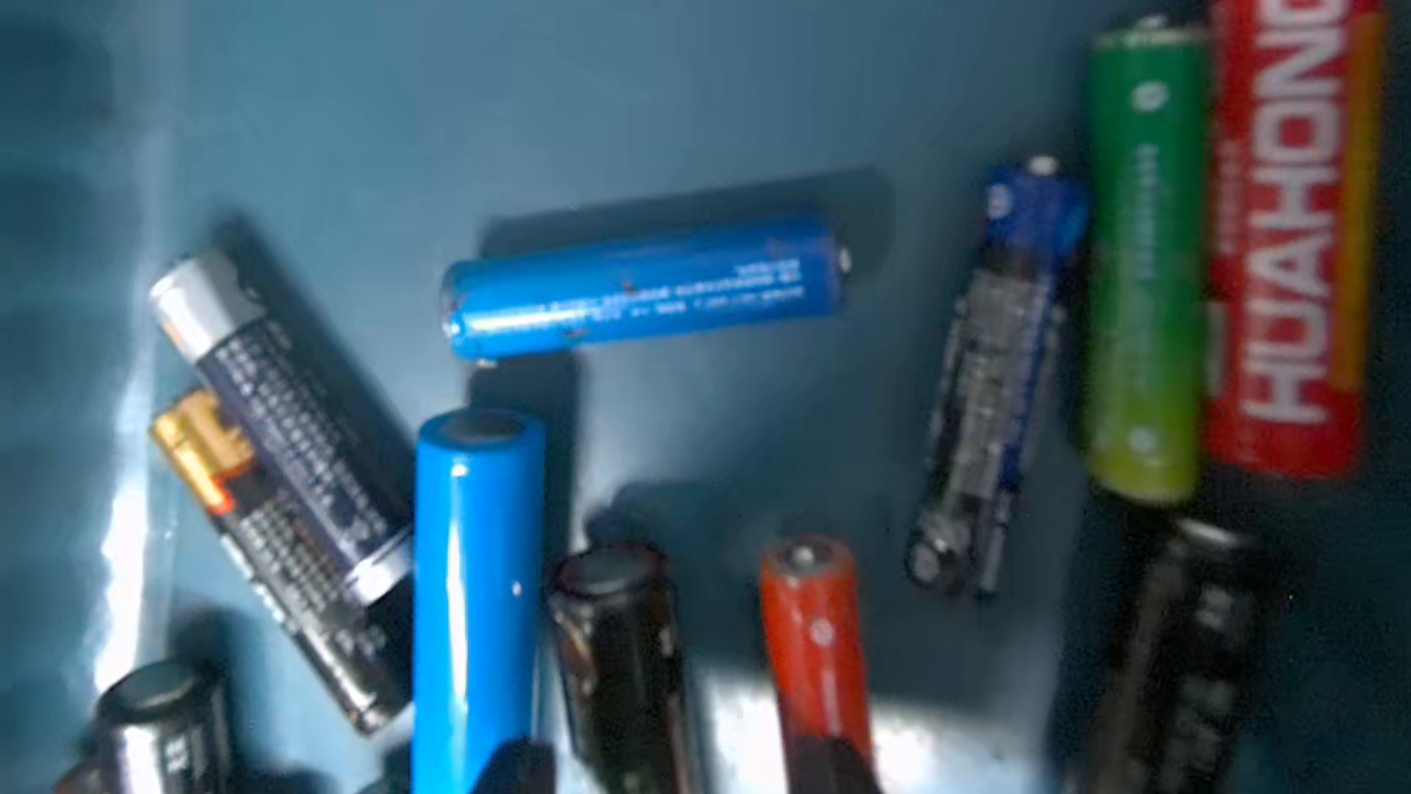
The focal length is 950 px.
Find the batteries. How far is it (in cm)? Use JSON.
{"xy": [641, 289], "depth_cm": 9.8}
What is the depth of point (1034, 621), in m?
0.11
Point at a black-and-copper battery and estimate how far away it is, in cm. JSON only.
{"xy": [624, 672], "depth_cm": 10.2}
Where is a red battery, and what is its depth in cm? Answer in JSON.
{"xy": [1294, 187], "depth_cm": 8.7}
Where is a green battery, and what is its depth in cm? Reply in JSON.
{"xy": [1149, 261], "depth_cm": 9.3}
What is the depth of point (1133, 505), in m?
0.10
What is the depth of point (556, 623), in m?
0.10
